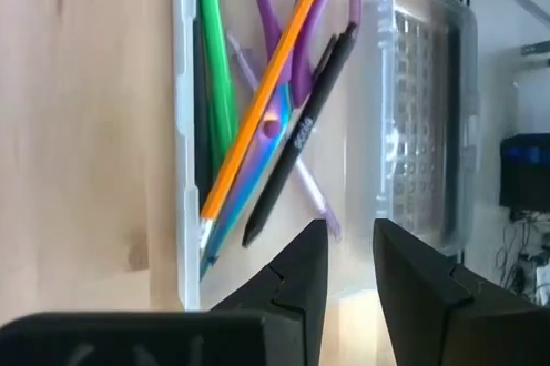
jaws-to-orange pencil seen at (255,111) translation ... Left: 0.045 m, up: 0.022 m, forward: 0.088 m.
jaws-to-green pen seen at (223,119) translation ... Left: 0.061 m, up: 0.019 m, forward: 0.084 m.
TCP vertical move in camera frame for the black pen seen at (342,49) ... Up.
